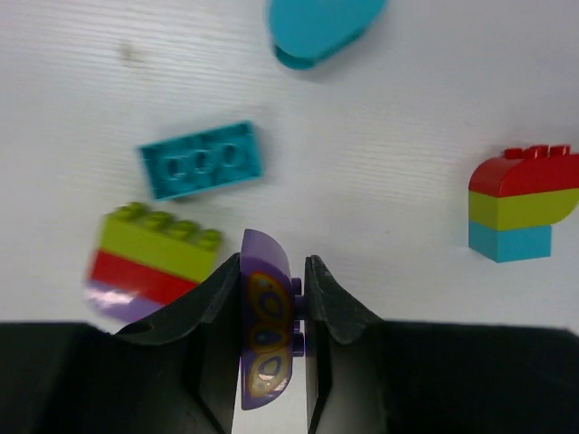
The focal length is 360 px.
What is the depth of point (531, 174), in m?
0.187
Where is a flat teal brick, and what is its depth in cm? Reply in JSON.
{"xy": [201, 159], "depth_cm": 19.2}
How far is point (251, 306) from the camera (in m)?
0.123
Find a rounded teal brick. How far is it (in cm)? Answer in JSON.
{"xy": [317, 27], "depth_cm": 16.9}
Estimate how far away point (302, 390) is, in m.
0.247
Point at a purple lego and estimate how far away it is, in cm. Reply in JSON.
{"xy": [265, 339], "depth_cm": 12.5}
